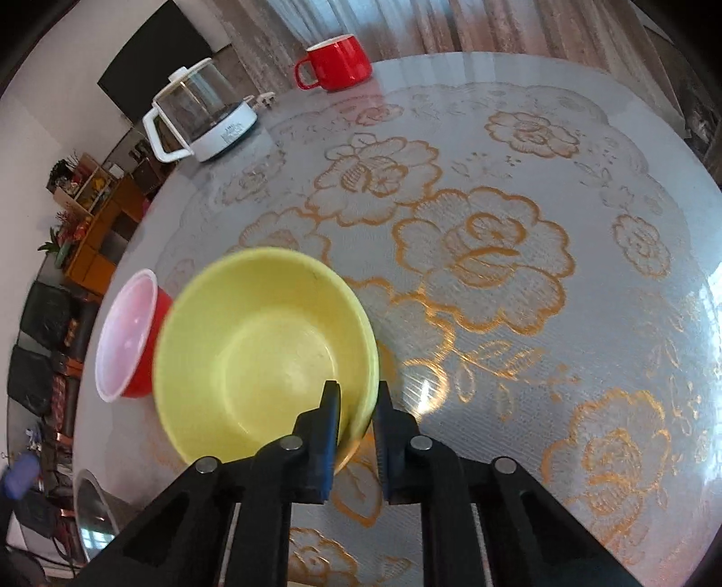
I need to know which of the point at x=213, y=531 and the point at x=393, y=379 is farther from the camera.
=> point at x=393, y=379
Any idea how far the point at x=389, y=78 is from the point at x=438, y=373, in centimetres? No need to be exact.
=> 42
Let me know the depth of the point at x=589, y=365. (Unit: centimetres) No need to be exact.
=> 10
